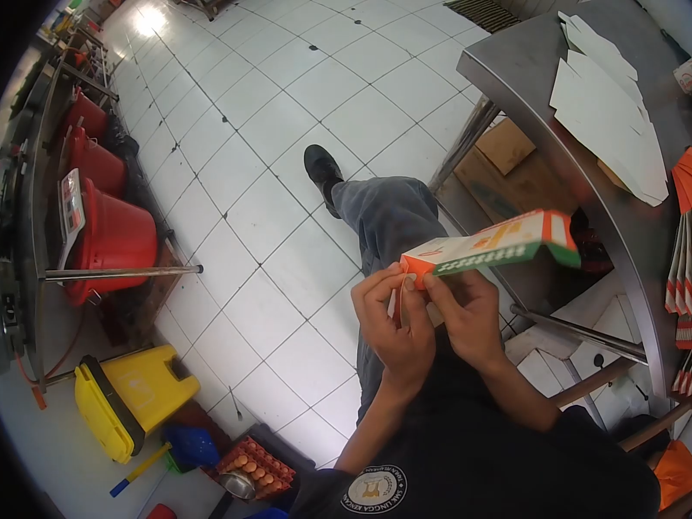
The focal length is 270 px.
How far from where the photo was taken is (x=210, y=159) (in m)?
1.136

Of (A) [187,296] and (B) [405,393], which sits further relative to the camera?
(A) [187,296]

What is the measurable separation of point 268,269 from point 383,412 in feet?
2.858

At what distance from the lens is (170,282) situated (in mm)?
977

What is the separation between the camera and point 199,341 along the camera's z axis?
3.786 ft

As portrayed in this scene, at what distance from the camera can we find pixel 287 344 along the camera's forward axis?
106.7cm

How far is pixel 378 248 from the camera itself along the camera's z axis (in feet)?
1.309

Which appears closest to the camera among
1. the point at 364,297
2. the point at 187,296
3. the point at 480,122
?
the point at 364,297

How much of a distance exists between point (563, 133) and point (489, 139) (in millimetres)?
465

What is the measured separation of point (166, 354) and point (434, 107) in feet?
5.994

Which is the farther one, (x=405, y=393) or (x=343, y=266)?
(x=343, y=266)

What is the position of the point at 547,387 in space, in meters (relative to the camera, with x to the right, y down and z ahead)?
(0.712, 0.474, 0.672)

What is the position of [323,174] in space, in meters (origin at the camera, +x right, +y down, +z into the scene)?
(-0.076, -0.268, 0.811)

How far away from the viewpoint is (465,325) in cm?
23.9

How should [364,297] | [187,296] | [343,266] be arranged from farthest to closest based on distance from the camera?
[187,296] → [343,266] → [364,297]

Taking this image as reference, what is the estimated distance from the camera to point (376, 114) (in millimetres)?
1035

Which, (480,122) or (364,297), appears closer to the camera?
(364,297)

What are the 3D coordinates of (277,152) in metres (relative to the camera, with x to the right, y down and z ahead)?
(-0.309, -0.462, 1.075)

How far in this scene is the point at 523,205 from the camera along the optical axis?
59.0cm

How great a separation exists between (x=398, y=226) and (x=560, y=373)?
897 mm

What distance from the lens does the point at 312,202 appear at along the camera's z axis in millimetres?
1046

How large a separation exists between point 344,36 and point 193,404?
217.2cm

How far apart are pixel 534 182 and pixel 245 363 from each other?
4.352 ft
